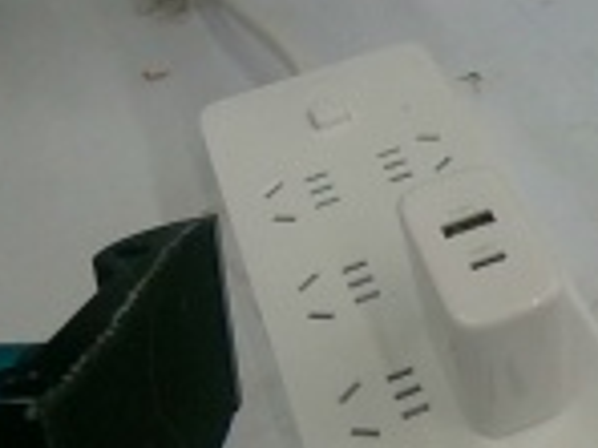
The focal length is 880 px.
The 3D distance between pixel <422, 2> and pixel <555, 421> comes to 0.24 m.
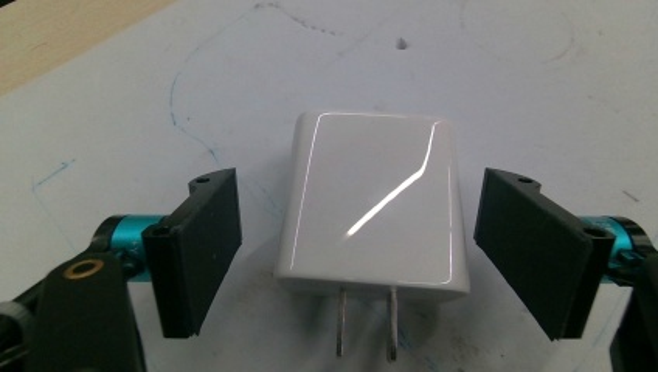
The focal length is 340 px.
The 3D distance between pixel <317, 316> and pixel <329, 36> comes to 0.11 m.
